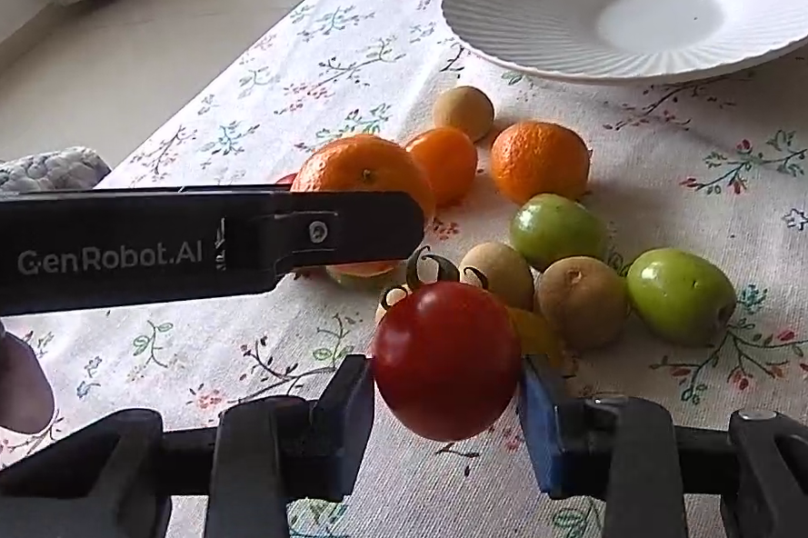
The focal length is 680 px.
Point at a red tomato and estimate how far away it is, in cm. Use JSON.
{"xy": [448, 361], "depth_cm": 12.9}
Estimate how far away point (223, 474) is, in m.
0.07
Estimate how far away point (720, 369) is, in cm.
18.2
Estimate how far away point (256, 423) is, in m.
0.09
